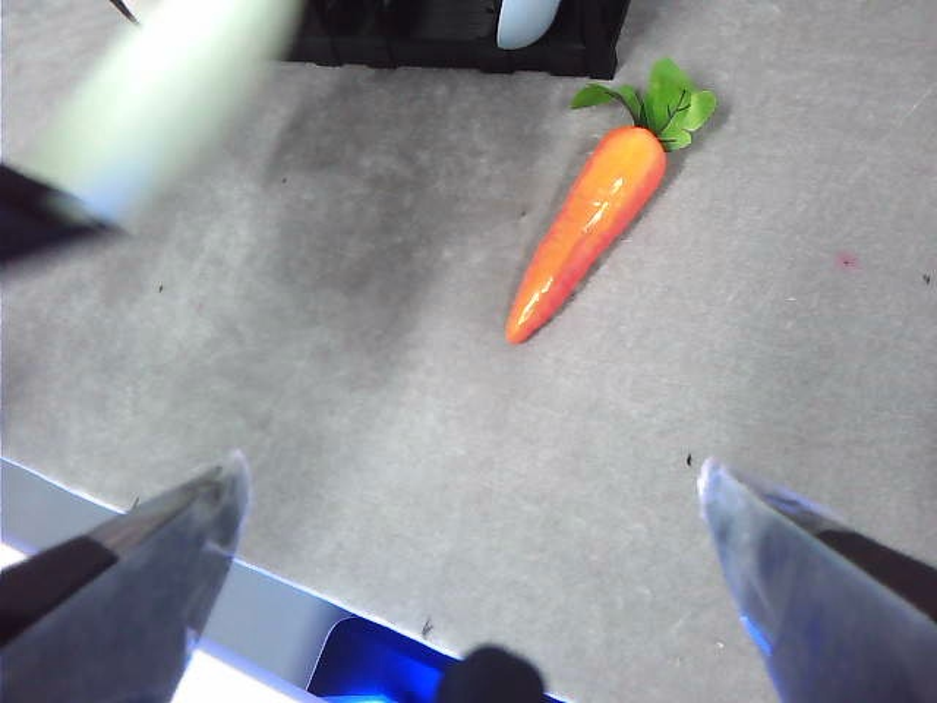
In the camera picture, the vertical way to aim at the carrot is up.
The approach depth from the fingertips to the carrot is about 26.1 centimetres.
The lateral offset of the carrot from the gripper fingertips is 8.0 centimetres right.
